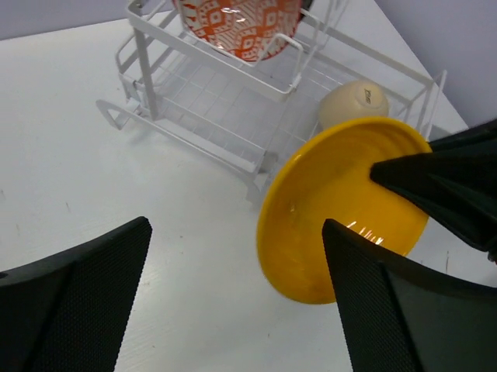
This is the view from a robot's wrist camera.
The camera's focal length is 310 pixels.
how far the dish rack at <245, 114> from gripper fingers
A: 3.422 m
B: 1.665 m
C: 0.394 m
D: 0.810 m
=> C
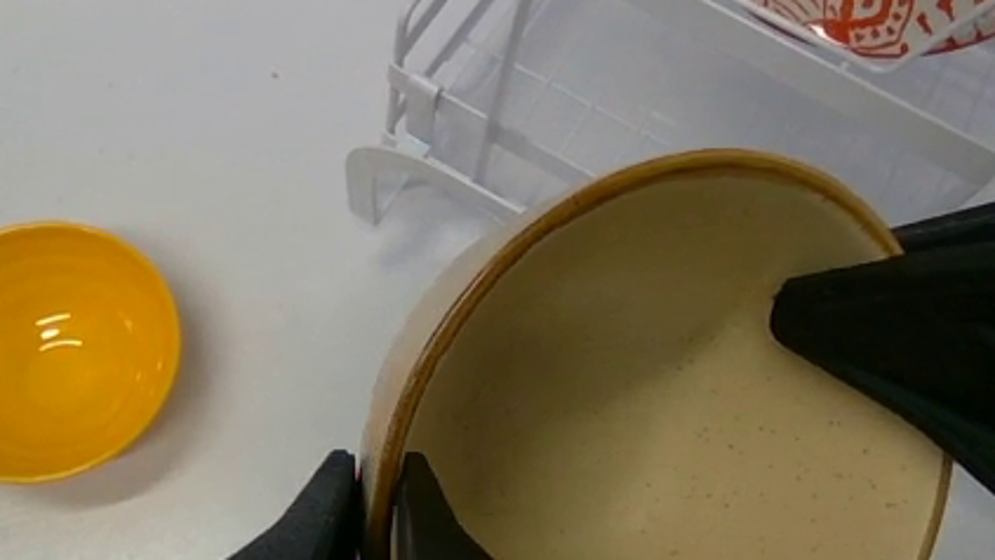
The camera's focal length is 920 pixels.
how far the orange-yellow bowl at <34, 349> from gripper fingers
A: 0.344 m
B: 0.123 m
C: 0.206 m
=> A
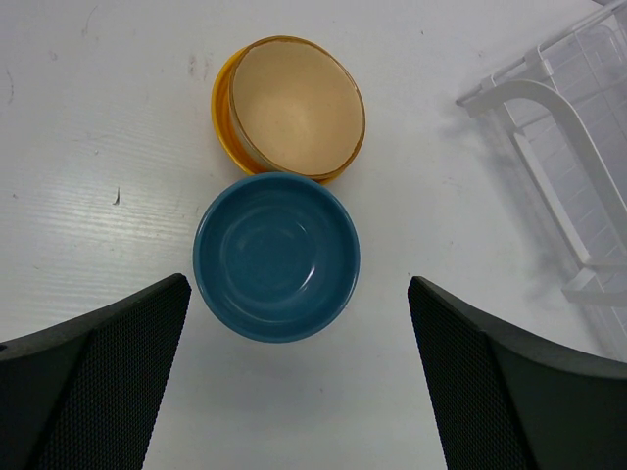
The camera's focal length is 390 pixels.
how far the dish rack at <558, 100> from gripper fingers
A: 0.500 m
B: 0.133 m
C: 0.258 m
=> C
